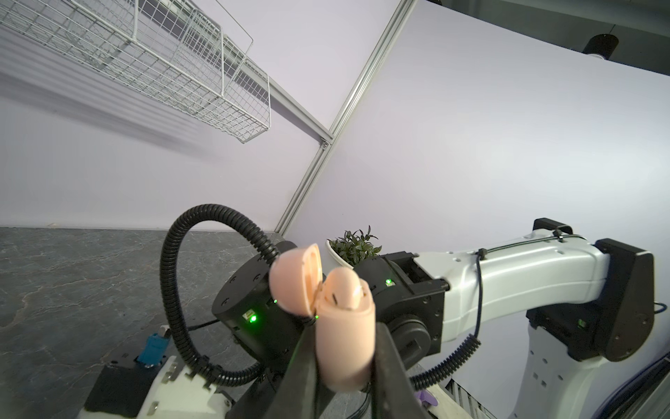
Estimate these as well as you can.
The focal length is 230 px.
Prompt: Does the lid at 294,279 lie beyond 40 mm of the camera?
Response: yep

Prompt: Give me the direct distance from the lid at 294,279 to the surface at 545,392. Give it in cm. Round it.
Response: about 40 cm

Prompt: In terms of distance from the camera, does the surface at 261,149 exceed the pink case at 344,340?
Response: yep

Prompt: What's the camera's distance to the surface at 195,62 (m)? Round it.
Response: about 0.43 m

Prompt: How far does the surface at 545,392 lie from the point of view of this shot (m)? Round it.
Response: about 0.30 m

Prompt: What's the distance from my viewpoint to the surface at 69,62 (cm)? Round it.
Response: about 33 cm

